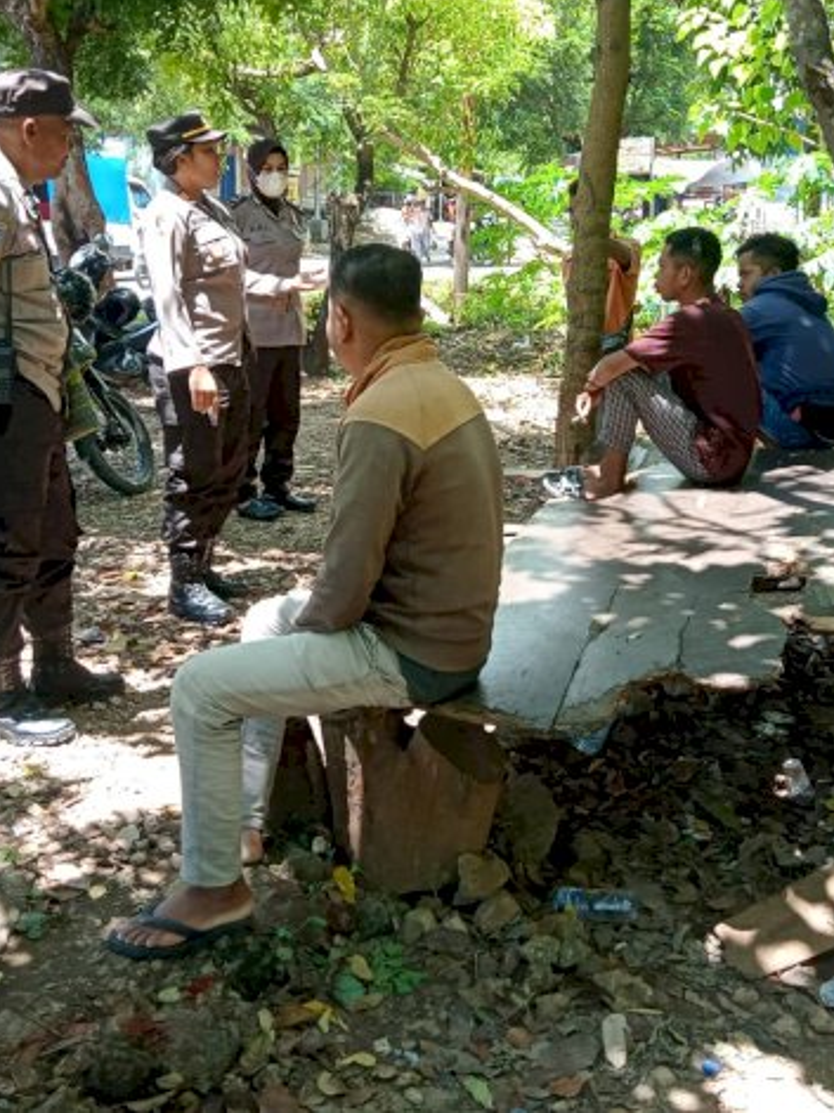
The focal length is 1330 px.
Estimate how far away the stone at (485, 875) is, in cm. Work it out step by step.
Endpoints: (457, 878), (510, 878)
Physical size: about 13.0 cm
Size in the image = 510 - 457 = 53 px
Depth = focal length * physical size / size in the image = 1330 * 13.0 / 53 = 326.2 cm
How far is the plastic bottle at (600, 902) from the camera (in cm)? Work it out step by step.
Endpoints: (551, 901), (637, 908)
Physical size: about 21.7 cm
Size in the image = sqrt((637 - 551)^2 + (908 - 901)^2) = 86 px
Depth = focal length * physical size / size in the image = 1330 * 21.7 / 86 = 335.6 cm
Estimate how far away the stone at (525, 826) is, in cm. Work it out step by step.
Endpoints: (537, 776), (519, 872)
Physical size: about 26.0 cm
Size in the image = sqrt((537 - 519)^2 + (872 - 776)^2) = 98 px
Depth = focal length * physical size / size in the image = 1330 * 26.0 / 98 = 352.9 cm
